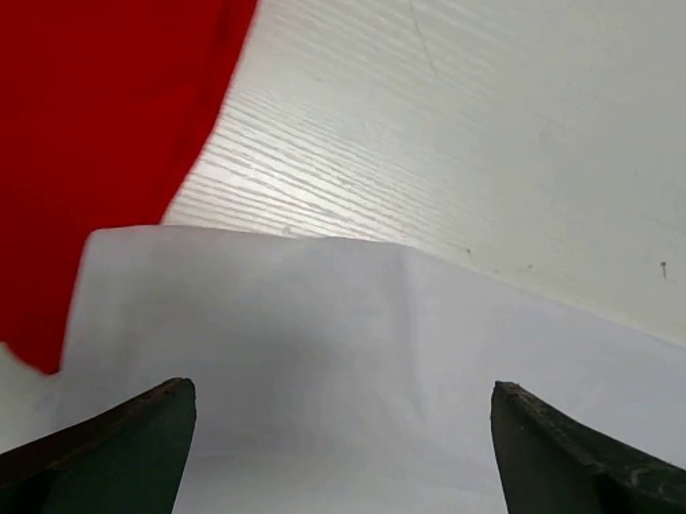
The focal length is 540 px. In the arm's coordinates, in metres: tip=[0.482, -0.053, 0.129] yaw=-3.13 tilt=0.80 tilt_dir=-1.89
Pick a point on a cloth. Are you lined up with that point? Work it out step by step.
Cloth: pixel (77, 108)
Where the gripper would land, going straight down: (277, 336)
Offset right in the image: about -0.075 m
Offset up in the image: about 0.091 m
Image right, in the arm's axes = (cos(yaw), sin(yaw)) = (cos(-3.13), sin(-3.13)) = (-1.000, -0.012)
Image up, in the arm's axes = (-sin(yaw), cos(yaw)) = (0.012, -1.000)
Move = offset right * image right + offset up * image up = -0.075 * (-1.000, -0.012) + 0.091 * (0.012, -1.000) = (0.076, -0.090) m
New position = tip + move = (0.482, -0.053) + (0.076, -0.090) = (0.558, -0.143) m
Length of the move = sqrt(0.076^2 + (-0.090)^2) = 0.118 m
Lined up (within 0.02 m)? 0.118 >= 0.02, so no
